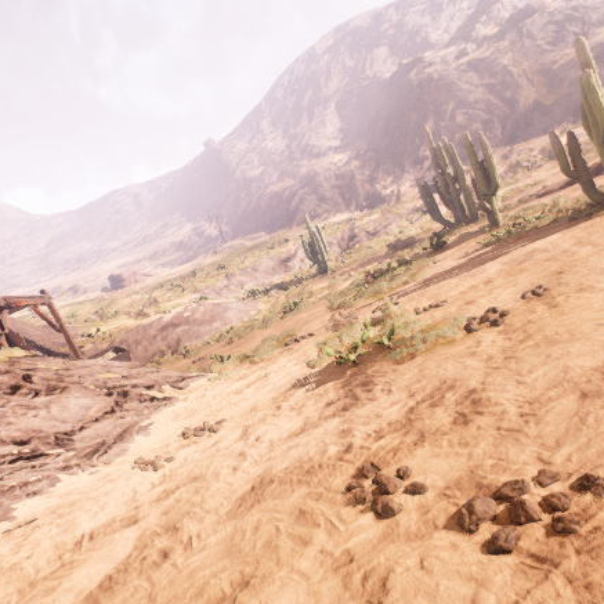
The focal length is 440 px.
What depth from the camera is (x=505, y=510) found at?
268 centimetres

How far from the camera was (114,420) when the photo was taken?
7.74 meters

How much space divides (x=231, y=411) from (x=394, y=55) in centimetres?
9033

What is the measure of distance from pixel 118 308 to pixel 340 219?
2736 centimetres

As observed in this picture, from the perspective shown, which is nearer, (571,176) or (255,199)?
(571,176)

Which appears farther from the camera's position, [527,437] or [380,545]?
[527,437]

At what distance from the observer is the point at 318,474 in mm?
4009

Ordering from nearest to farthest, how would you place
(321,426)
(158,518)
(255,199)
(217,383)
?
1. (158,518)
2. (321,426)
3. (217,383)
4. (255,199)

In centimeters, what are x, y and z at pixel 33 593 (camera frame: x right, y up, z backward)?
(-236, -258, -347)

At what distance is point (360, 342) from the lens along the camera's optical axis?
23.2 feet

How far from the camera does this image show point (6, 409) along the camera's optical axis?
6.99 meters

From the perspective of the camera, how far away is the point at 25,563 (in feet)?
12.7

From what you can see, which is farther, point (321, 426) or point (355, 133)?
point (355, 133)

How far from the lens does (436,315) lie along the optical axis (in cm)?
823

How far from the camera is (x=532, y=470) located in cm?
299

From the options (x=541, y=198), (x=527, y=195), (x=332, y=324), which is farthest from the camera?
(x=527, y=195)

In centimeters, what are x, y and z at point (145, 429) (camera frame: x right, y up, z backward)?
(-283, -231, -758)

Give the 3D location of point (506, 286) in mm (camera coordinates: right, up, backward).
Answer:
(3553, 215, -8215)

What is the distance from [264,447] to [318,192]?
204ft

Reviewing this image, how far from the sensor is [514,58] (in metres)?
56.4

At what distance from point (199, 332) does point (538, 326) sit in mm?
17783

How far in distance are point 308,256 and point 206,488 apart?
2688 cm

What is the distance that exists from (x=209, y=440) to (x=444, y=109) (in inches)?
2389
